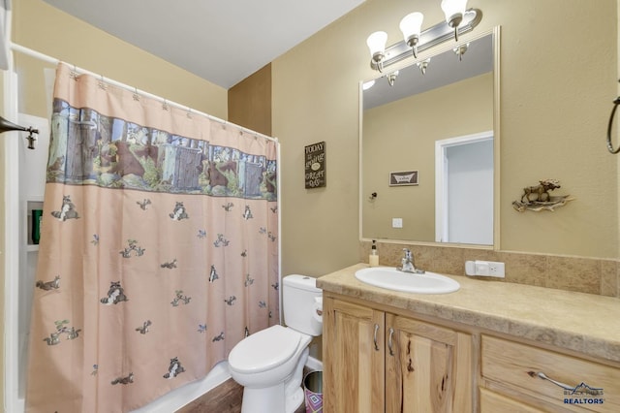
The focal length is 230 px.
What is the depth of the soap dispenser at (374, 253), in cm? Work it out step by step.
Opposite edges: (374, 239), (373, 266)
Actual span ≈ 16.8 cm
Apparent span = √((374 - 373)² + (266 - 239)²) = 27 px
Depth = focal length × actual span / apparent span = 230 × 16.8 / 27 = 143.1 cm
